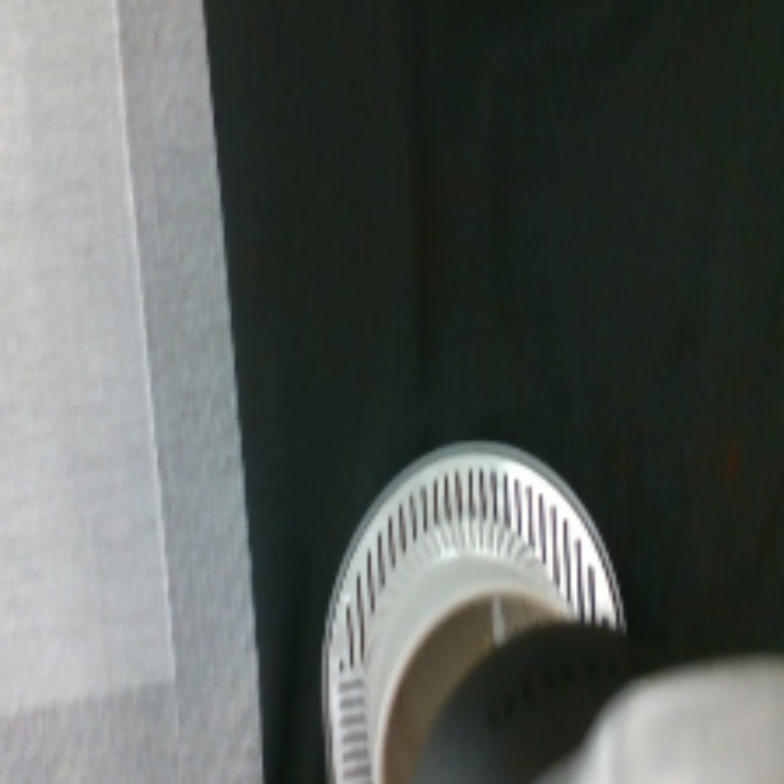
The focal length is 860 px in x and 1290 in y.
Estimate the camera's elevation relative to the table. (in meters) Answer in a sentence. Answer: It's 0.434 meters up.
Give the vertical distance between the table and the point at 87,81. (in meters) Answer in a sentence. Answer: Its height is 0.000 meters.
